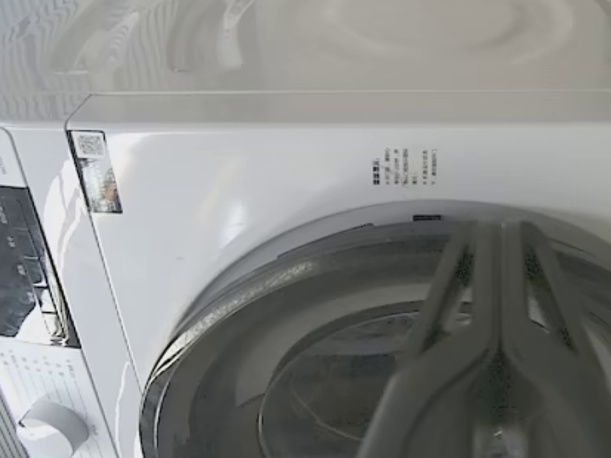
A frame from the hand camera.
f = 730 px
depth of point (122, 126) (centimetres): 49.6
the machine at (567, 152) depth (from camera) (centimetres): 45.1
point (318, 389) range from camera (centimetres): 64.2
